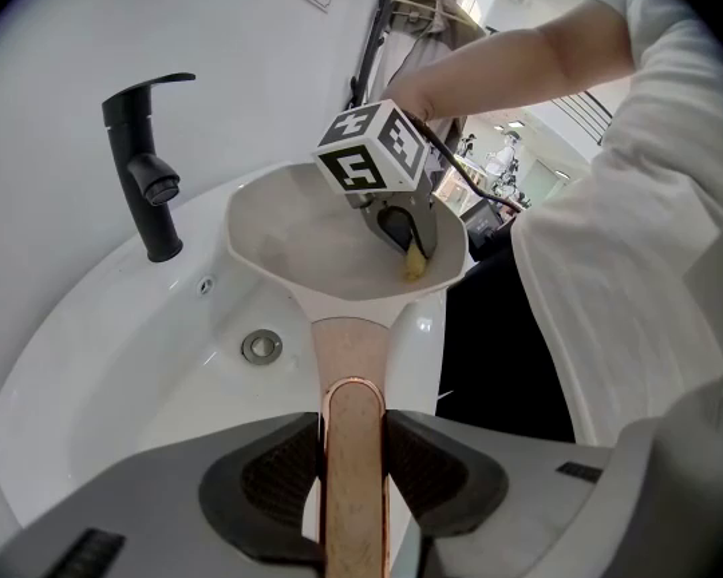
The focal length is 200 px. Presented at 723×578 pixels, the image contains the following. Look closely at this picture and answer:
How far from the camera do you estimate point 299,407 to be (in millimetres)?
229

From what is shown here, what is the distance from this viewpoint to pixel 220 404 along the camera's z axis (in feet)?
0.648

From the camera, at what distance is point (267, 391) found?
23.2 centimetres

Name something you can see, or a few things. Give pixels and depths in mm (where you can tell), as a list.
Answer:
- cream pan (324,241)
- tan sponge (415,262): 278 mm
- white sink (123,369)
- drain (263,348): 269 mm
- black faucet (154,161)

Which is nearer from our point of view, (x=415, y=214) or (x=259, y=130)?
(x=415, y=214)

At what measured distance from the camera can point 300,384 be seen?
25.1 cm

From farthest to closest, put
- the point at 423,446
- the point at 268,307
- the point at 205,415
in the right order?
the point at 268,307 > the point at 205,415 > the point at 423,446

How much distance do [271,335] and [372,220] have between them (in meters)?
0.229

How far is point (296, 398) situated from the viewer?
0.779ft

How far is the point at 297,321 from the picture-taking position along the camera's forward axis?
0.308m

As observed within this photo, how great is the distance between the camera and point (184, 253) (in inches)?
7.71

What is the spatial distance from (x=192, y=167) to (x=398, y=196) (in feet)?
1.022

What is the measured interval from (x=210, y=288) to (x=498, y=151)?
4041 millimetres

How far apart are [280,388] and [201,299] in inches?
6.13

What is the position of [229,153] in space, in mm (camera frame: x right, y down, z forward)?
(-227, -247, 283)

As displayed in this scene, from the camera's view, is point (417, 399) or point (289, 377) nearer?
point (417, 399)

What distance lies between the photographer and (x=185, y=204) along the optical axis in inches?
9.43

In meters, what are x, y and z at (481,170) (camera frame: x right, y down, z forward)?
(1.892, -1.903, 2.750)
